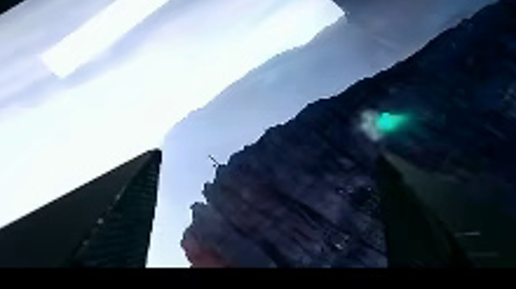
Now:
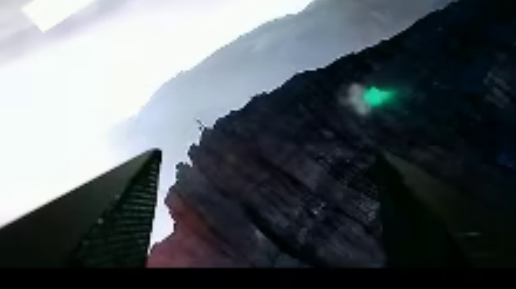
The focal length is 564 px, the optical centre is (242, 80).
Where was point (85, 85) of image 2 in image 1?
[102, 129]
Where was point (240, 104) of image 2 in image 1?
[254, 138]
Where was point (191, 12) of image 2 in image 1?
[200, 51]
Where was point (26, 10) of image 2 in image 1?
[44, 59]
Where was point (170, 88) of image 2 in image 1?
[183, 126]
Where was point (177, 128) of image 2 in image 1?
[192, 165]
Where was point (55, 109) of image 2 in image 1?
[73, 154]
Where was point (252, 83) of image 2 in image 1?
[263, 117]
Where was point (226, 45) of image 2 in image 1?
[236, 81]
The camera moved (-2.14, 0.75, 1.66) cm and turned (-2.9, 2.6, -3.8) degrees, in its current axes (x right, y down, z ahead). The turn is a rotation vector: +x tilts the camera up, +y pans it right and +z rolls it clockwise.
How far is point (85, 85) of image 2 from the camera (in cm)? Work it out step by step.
Match in image 1: (102, 129)
Lens distortion: small
Without the rotation = (102, 129) rotated by (2.9, -2.6, 3.8) degrees = (73, 90)
Disparity in x = 73 - 85 = -12 px
Pixels from centre = 73 - 242 = -169 px
Depth = (focal length · move right - pixels from centre · move ahead) / disparity = (564 · (-2.14) - (-169) · 1.66) / (-12) = (-1206.96 - (-280.54)) / (-12) = -926.42 / (-12) = 77.2 cm
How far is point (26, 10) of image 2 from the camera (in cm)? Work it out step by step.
Match in image 1: (44, 59)
Lens distortion: small
Without the rotation = (44, 59) rotated by (2.9, -2.6, 3.8) degrees = (17, 16)
Disparity in x = 17 - 26 = -9 px, too small to triangulate
Depth ≈ 85.4 cm
